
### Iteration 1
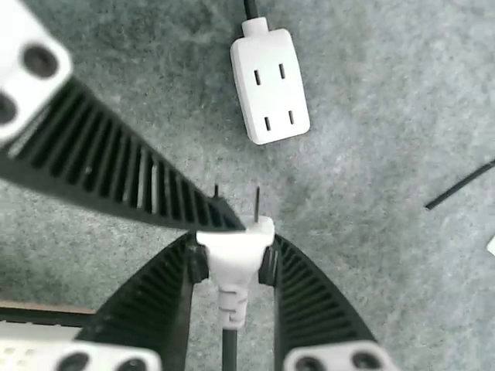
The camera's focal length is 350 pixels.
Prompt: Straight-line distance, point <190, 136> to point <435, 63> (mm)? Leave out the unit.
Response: 137

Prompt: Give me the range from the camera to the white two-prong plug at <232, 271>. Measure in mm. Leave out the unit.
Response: 113

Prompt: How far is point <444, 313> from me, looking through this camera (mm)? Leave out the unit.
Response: 239

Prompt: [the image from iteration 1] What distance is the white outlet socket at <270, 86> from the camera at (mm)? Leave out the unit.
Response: 164

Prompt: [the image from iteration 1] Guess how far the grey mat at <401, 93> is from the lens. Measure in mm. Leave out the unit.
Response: 191


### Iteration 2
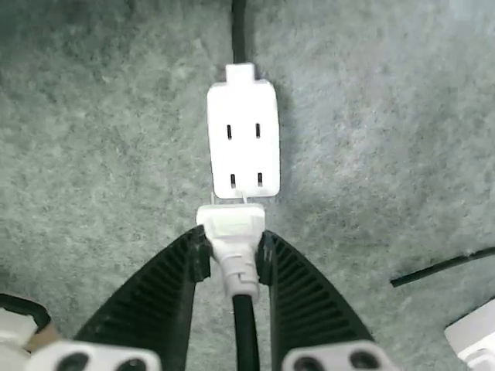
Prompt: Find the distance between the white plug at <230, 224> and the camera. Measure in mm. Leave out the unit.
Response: 127

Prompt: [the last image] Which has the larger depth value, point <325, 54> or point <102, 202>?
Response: point <102, 202>


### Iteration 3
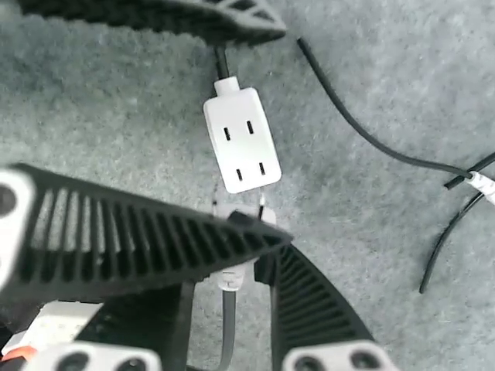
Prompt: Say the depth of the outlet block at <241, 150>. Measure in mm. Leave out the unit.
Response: 176

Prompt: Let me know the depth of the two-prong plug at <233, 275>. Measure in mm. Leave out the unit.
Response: 119


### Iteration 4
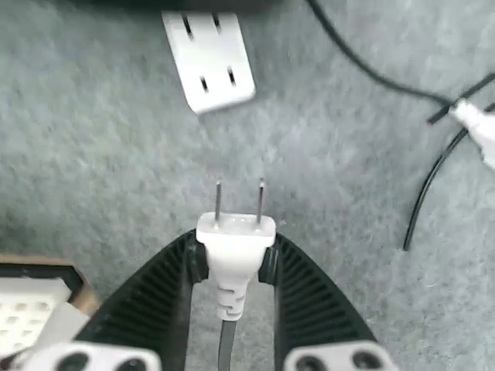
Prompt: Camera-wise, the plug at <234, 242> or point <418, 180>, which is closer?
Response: plug at <234, 242>

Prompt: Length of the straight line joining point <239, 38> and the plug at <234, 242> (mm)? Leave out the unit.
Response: 87

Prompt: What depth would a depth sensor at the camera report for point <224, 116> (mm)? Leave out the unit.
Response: 174


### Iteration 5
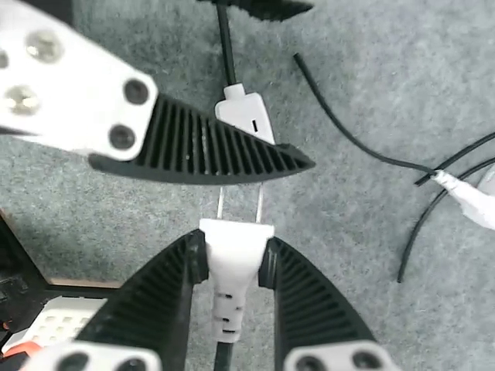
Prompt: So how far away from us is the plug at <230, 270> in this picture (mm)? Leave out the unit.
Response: 120

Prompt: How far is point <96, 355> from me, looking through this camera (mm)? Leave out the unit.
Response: 70

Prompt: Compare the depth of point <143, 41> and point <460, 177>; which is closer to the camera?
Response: point <143, 41>

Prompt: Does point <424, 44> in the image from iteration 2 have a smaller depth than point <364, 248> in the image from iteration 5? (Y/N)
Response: Y


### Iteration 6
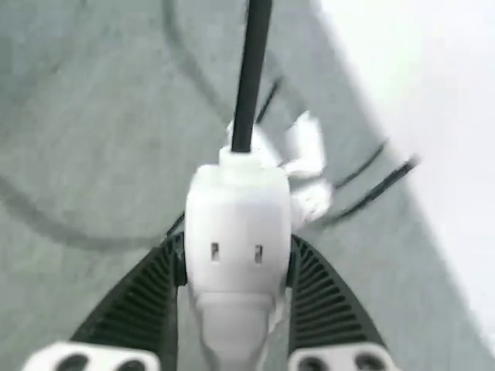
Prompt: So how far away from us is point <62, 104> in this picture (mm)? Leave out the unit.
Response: 253

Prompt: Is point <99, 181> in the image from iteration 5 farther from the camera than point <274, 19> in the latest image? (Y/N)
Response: N

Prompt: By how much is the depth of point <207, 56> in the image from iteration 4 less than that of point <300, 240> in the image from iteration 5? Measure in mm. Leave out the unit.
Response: 101

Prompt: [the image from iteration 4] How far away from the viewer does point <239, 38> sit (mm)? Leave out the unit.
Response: 146

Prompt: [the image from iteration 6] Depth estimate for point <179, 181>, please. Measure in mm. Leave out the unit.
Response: 289

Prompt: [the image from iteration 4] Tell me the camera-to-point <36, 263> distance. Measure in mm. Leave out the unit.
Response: 182

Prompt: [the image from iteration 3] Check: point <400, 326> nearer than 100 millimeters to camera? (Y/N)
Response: N

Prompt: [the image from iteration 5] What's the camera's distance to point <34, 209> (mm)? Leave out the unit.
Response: 221

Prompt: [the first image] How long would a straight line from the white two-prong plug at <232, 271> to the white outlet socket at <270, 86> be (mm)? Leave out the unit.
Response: 92

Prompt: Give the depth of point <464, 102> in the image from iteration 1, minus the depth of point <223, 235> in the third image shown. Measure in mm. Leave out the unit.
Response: 101

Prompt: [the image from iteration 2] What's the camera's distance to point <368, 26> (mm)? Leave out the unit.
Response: 146

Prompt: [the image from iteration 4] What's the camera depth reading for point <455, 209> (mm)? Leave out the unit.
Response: 212

